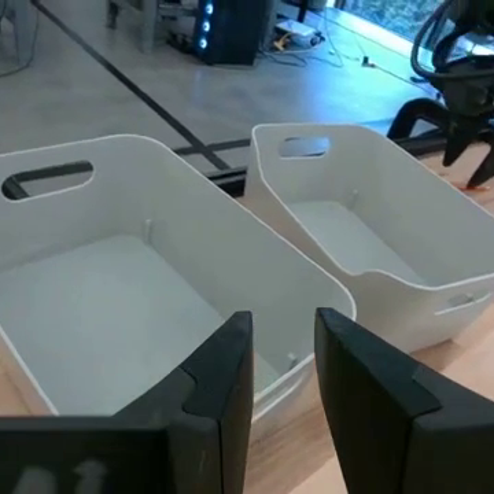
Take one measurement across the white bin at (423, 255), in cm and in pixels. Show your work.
True size ≈ 21.0 cm
Opposite edges: (252, 139), (482, 311)
Apparent size = √((482 − 252)² + (311 − 139)²) = 287 px
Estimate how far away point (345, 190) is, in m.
0.44
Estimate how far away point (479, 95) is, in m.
0.43
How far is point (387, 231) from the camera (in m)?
0.42
